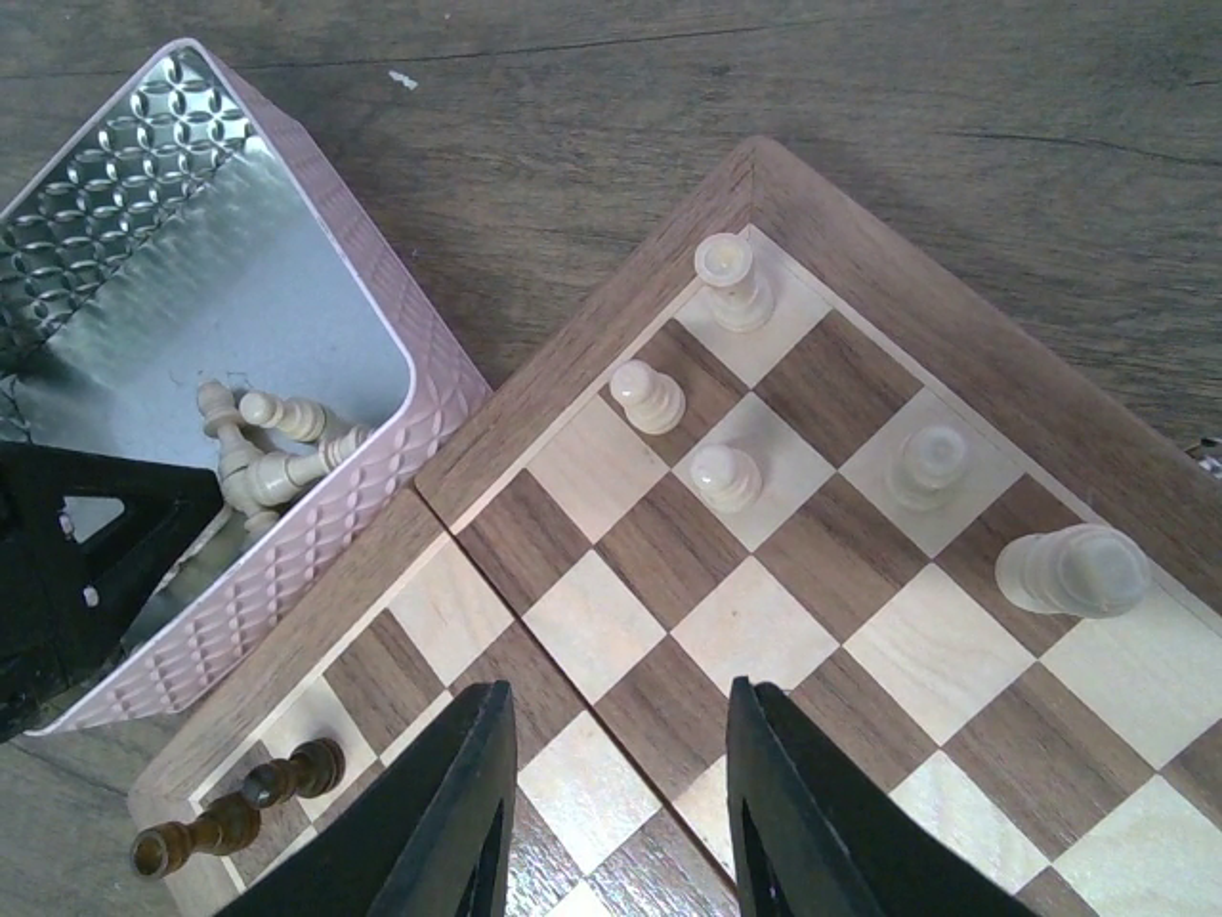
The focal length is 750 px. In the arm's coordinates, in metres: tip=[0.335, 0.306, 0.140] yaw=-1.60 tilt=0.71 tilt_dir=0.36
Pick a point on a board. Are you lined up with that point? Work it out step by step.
Board: pixel (1051, 746)
Going straight down, the gripper lands at: (739, 674)
Gap right in the picture ≈ 0.067 m
Gap up in the picture ≈ -0.014 m
Picture right, in the arm's axes = (cos(yaw), sin(yaw)) = (cos(-1.60), sin(-1.60)) = (-0.029, -1.000)
Picture up, in the arm's axes = (-sin(yaw), cos(yaw)) = (1.000, -0.029)
Move = gap right × picture right + gap up × picture up = 0.067 × (-0.029, -1.000) + (-0.014) × (1.000, -0.029) = (-0.016, -0.067) m
New position = tip + move = (0.335, 0.306) + (-0.016, -0.067) = (0.319, 0.239) m
Distance to move = √((-0.016)² + (-0.067)²) = 0.069 m
Lined up (within 0.02 m)? 0.069 ≥ 0.02, so no
